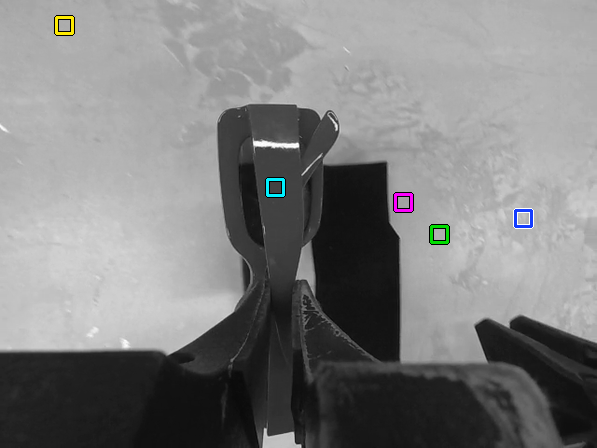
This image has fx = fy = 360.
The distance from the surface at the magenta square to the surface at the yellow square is 26 centimeters.
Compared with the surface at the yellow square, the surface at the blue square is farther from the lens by 9 centimeters.
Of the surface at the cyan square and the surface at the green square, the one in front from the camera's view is the surface at the cyan square.
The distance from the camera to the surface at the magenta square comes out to 29 centimeters.
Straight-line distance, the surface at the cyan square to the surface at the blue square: 28 centimeters.
